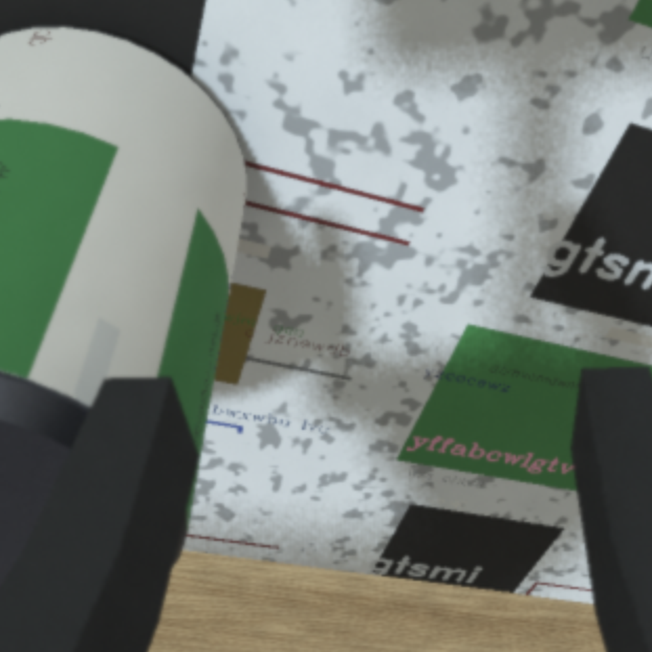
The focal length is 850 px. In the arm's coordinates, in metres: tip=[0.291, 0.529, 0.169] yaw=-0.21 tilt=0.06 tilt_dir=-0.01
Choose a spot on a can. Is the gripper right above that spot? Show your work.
Can: pixel (49, 284)
Going straight down, the gripper lands at: (373, 61)
Offset right in the picture ≈ -0.051 m
Offset up in the picture ≈ 0.008 m, after correcting for the viewing angle (in raw pixels, the point is below the landing spot)
Picture right, in the arm's axes = (cos(yaw), sin(yaw)) = (cos(-0.21), sin(-0.21)) = (0.978, -0.208)
Picture up, in the arm's axes = (-sin(yaw), cos(yaw)) = (0.208, 0.978)
Move = offset right * picture right + offset up * picture up = -0.051 * (0.978, -0.208) + 0.008 * (0.208, 0.978) = (-0.048, 0.018) m
Goal = tip + move = (0.291, 0.529) + (-0.048, 0.018) = (0.243, 0.547) m
Distance to move = sqrt((-0.048)^2 + 0.018^2) = 0.051 m
Lined up (within 0.02 m)? 0.051 >= 0.02, so no
